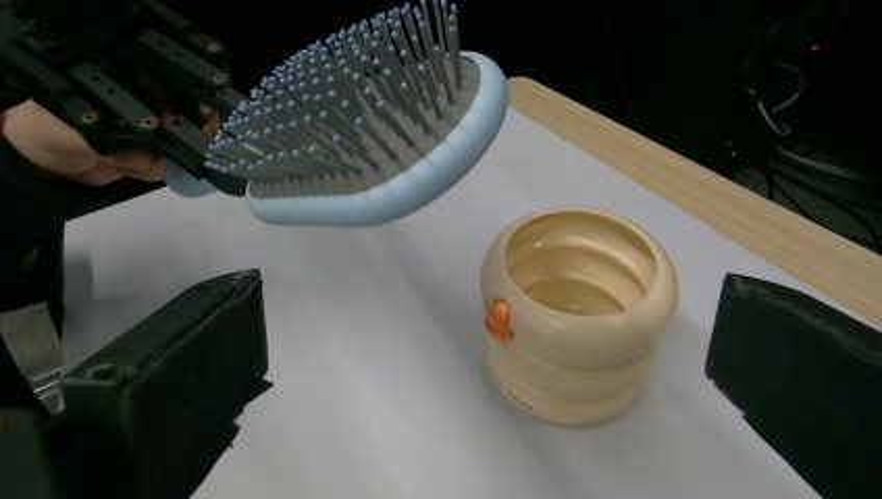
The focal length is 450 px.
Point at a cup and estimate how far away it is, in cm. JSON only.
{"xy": [579, 292], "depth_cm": 29.1}
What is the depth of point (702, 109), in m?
1.28
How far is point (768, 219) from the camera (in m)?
0.41
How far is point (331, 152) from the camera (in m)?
0.14
